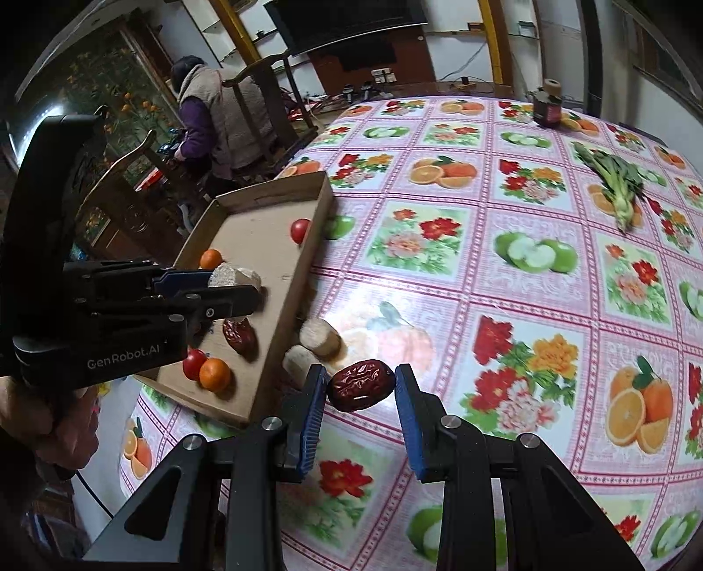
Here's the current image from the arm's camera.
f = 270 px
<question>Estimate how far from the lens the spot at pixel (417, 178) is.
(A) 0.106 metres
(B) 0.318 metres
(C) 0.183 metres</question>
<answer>B</answer>
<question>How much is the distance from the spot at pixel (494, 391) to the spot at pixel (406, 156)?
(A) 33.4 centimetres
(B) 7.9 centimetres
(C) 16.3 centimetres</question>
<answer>A</answer>
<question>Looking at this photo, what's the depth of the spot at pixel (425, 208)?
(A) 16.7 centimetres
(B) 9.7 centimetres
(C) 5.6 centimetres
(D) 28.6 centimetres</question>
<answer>D</answer>
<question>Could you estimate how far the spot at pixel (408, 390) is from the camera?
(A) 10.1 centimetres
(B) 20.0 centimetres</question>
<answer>A</answer>
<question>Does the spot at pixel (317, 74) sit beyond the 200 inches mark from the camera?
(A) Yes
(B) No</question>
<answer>B</answer>
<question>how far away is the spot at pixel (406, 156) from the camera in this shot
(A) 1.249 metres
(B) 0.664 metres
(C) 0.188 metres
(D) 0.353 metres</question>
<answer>D</answer>
